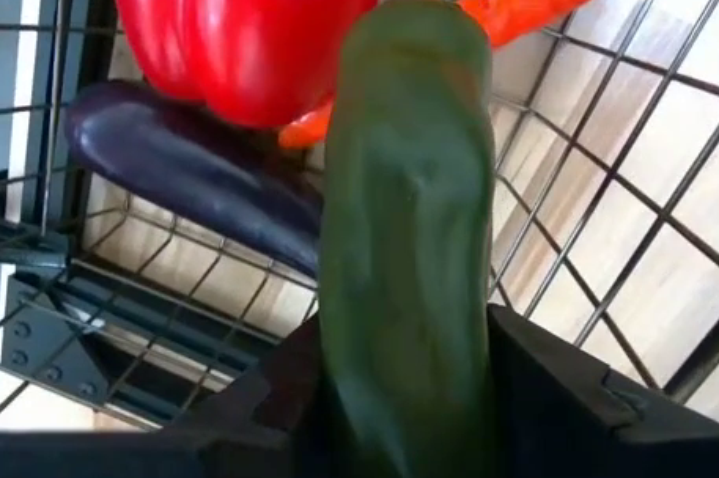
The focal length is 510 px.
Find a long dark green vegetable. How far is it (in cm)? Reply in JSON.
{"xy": [408, 189], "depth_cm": 8.1}
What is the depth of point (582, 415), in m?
0.064
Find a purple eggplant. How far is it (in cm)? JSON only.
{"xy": [147, 142], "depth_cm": 18.7}
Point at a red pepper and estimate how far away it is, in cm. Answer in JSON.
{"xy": [236, 13], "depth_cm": 13.1}
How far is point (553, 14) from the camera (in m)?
0.156
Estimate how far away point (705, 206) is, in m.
0.204
